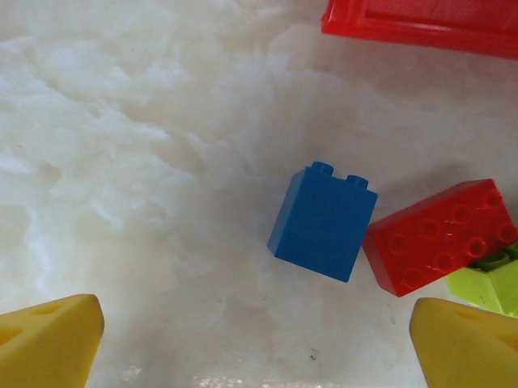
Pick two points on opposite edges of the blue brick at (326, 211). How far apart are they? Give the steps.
Physical size ≈ 3.8 cm
Opposite edges: (306, 267), (338, 178)
Size in the image = √((338 - 306)² + (267 - 178)²) = 95 px
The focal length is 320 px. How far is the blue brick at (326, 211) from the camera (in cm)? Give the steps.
Distance from the camera = focal length · physical size / size in the image = 320 · 3.8 / 95 = 12.8 cm
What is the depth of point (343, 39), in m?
0.16
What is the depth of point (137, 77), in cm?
15.7
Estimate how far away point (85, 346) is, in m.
0.09
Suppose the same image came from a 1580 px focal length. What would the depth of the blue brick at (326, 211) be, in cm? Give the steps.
Distance from the camera = focal length · physical size / size in the image = 1580 · 3.8 / 95 = 63.2 cm
